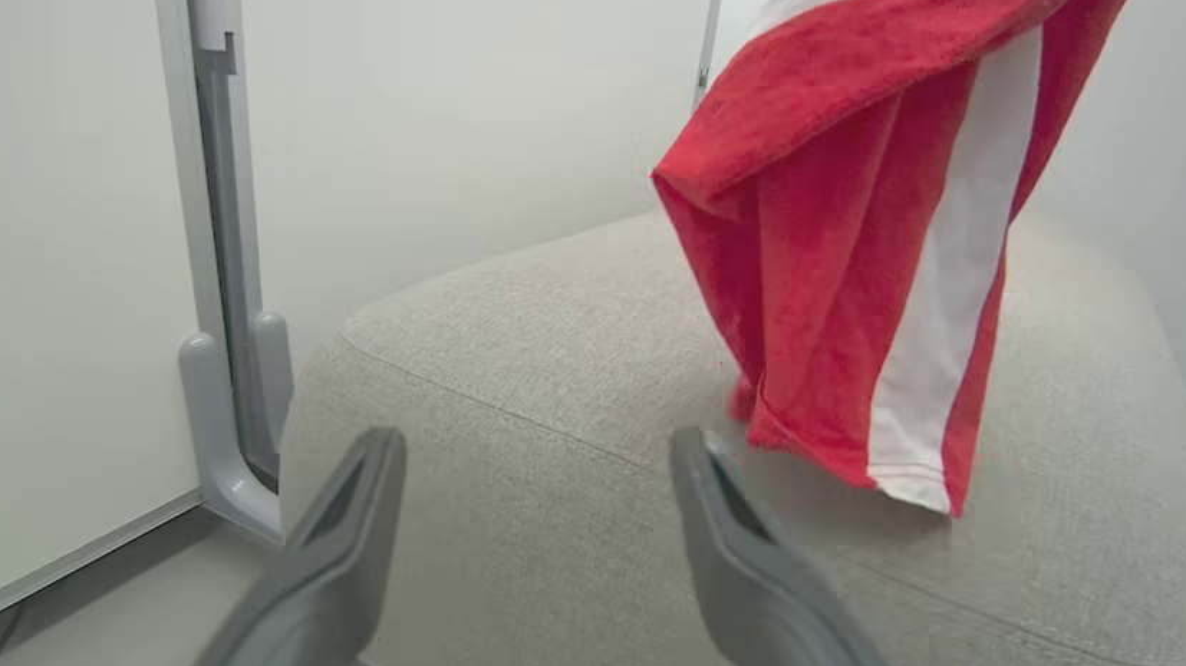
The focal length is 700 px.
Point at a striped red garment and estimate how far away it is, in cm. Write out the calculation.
Position in the image: (844, 177)
Edge pixels: (707, 94), (1023, 199)
Apparent span = sqrt((1023 - 707)^2 + (199 - 94)^2) = 333 px
Real span: about 12.9 cm
Depth = focal length * real span / apparent span = 700 * 12.9 / 333 = 27.1 cm
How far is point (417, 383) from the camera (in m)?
0.414
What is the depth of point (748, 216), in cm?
27.8
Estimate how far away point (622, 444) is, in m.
0.351
